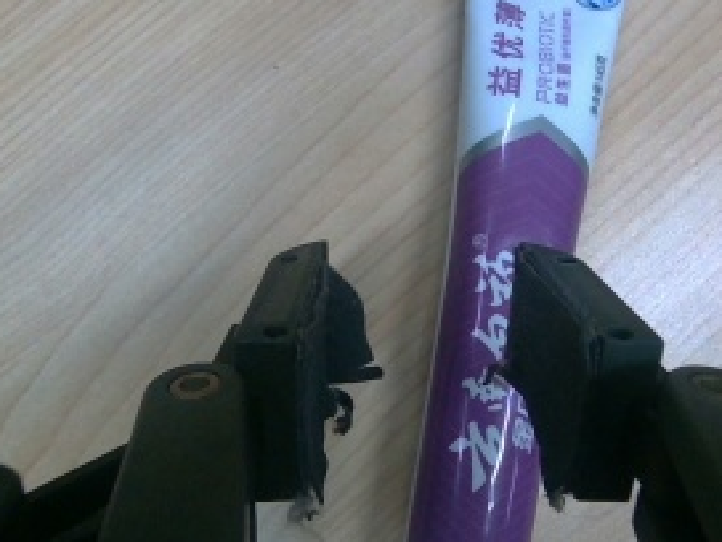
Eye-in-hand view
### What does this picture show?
It shows a black two-jaw gripper over a light wood-grain surface where a purple and white tube with Chinese lettering is lying.

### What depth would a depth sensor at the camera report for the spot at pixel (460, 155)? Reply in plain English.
Around 14.3 centimeters.

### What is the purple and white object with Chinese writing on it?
A tube, likely of toothpaste

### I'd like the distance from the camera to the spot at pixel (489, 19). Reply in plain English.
Approximately 14.4 centimeters.

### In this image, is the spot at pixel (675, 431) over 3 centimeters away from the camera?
yes

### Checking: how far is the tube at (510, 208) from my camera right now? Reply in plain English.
13.4 centimeters from the camera.

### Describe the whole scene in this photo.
A purple and white tube with Chinese writing lies on a light wood-grain surface. The two black jaws of a gripper reach in from the bottom, with the right jaw overlapping part of the tube. The pads on the jaws look worn, with torn bits hanging off.

